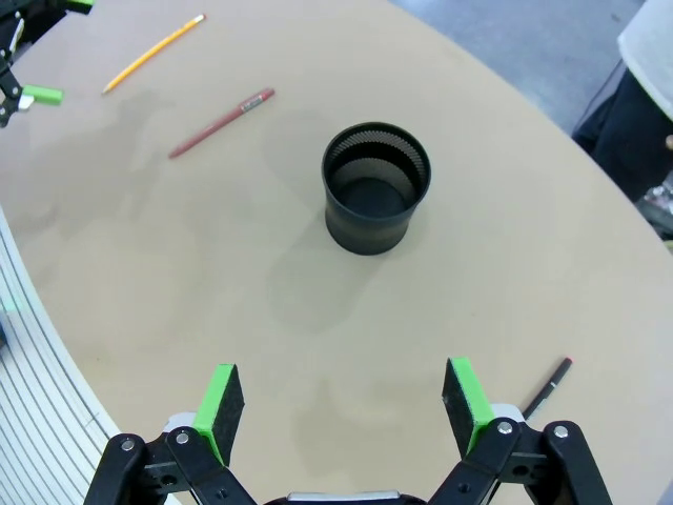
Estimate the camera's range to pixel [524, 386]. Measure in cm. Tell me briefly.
In camera coordinates, pixel [524, 386] has a depth of 33.1 cm.
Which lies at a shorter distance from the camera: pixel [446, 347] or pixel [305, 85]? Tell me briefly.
The nearer to the camera, of pixel [446, 347] and pixel [305, 85], is pixel [446, 347].
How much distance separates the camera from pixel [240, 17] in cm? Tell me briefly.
In camera coordinates, pixel [240, 17] has a depth of 45.0 cm.
